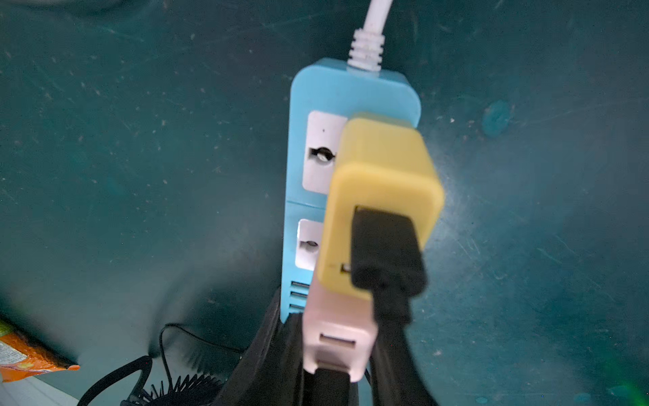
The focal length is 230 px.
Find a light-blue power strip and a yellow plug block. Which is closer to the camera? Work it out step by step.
Light-blue power strip: pixel (332, 88), depth: about 8.3 cm
Yellow plug block: pixel (384, 178), depth: about 5.9 cm
Compare the depths: 5.9 < 8.3
Closer: yellow plug block
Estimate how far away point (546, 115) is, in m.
0.107
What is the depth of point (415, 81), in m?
0.107
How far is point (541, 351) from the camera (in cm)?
19.2
